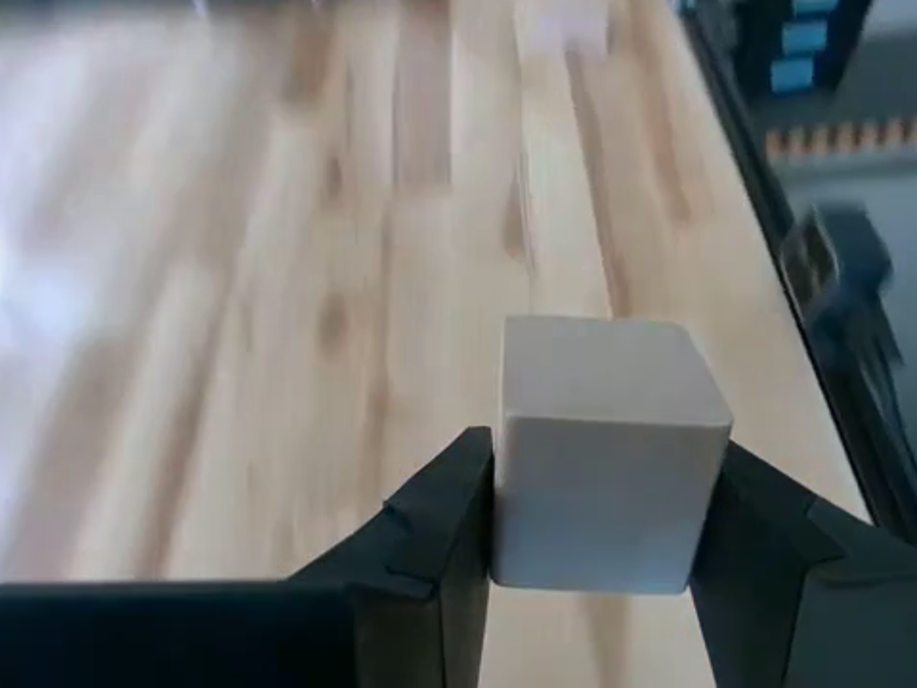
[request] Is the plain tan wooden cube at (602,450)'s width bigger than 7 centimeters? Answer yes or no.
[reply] No.
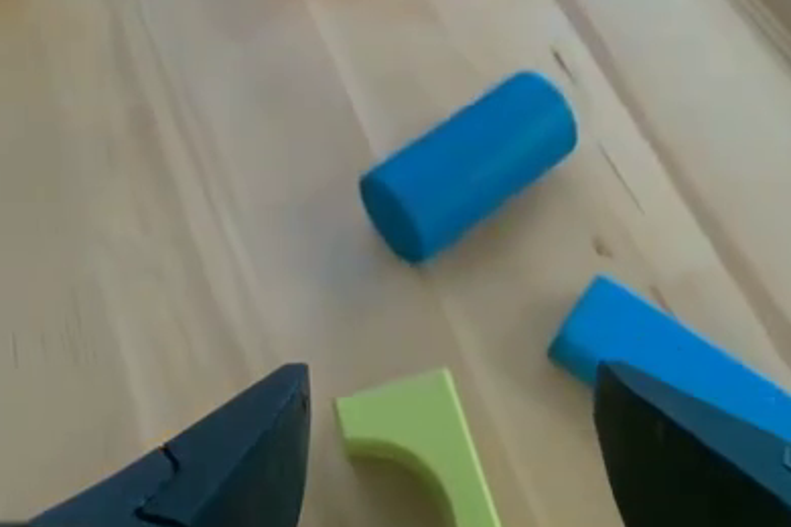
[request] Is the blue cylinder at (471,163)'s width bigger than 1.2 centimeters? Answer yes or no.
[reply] Yes.
